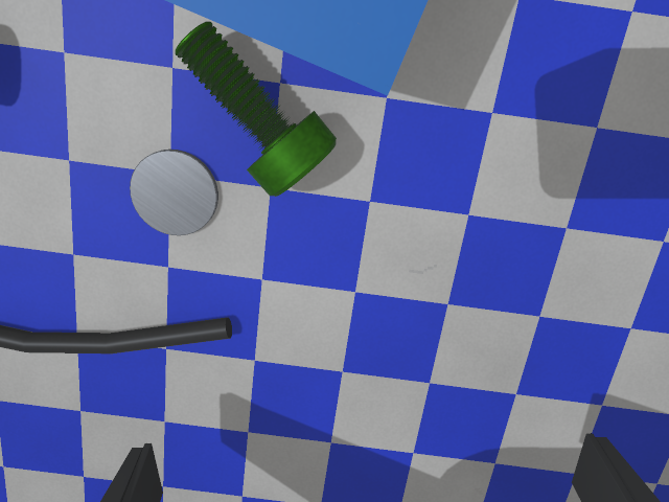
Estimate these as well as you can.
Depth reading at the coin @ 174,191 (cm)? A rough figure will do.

Approx. 12 cm.

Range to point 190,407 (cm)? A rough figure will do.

Approx. 14 cm.

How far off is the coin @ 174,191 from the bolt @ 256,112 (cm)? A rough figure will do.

Approx. 3 cm.

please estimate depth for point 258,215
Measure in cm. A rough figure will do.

Approx. 12 cm.

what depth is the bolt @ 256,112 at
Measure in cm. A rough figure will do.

Approx. 10 cm.

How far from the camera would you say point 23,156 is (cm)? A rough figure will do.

Approx. 12 cm.

